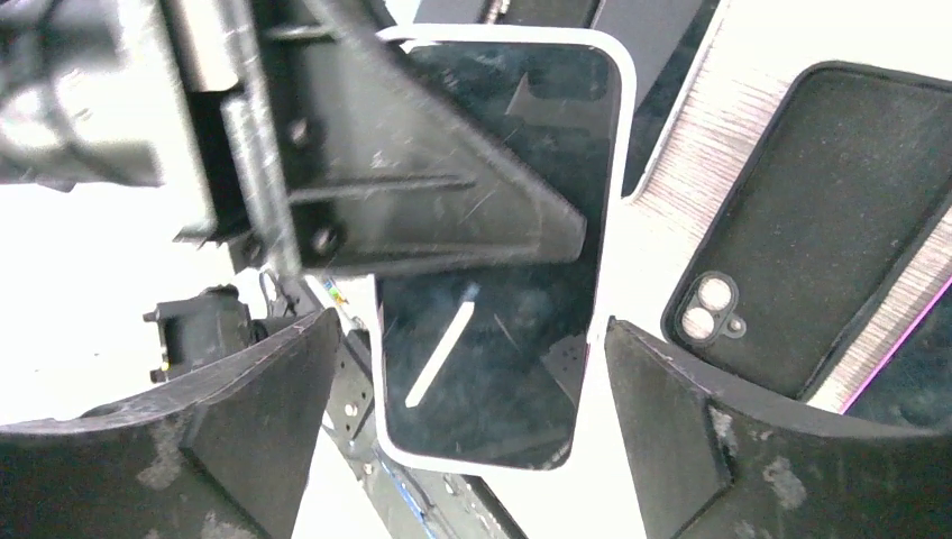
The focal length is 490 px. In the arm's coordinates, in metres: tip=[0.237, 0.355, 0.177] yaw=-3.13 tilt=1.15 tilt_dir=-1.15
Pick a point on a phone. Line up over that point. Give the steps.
Phone: at (834, 207)
Spot straight below the gripper: (482, 325)
Offset right in the image ≈ 0.083 m
Offset up in the image ≈ 0.053 m
Image right, in the arm's axes = (cos(yaw), sin(yaw)) = (cos(-3.13), sin(-3.13)) = (-1.000, -0.012)
Image up, in the arm's axes = (-sin(yaw), cos(yaw)) = (0.012, -1.000)
Move = offset right · image right + offset up · image up = 0.083 · (-1.000, -0.012) + 0.053 · (0.012, -1.000) = (-0.082, -0.054) m
Goal = tip + move = (0.237, 0.355) + (-0.082, -0.054) = (0.155, 0.301) m
Distance to move = √((-0.082)² + (-0.054)²) = 0.098 m
Lined up before moving (within 0.02 m)? 0.098 ≥ 0.02, so no
